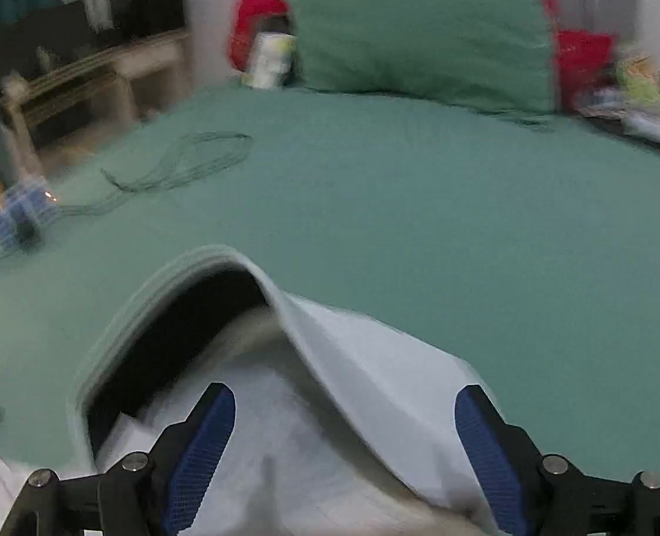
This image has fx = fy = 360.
[request] Report the depth value at the point at column 550, row 295. (in cm)
[reply] 26.7
[request] How far back from the lens is the point at column 215, row 122 (cm)?
[reply] 72.1
[request] Estimate depth: the point at column 292, row 247. (in cm)
[reply] 34.0
[request] Measure how far the point at column 507, row 455 and the point at column 397, row 192 are from each other. (in cm)
[reply] 36.2
[request] Would you say the point at column 474, row 133 is behind the point at column 575, row 103, depth-wise, from the camera's view? Write 1 for yes and 0 for no.
[reply] 0
[request] Say whether the point at column 397, row 192 is located less than 22 cm from the camera that shot this. Write 1 for yes and 0 for no.
[reply] 0
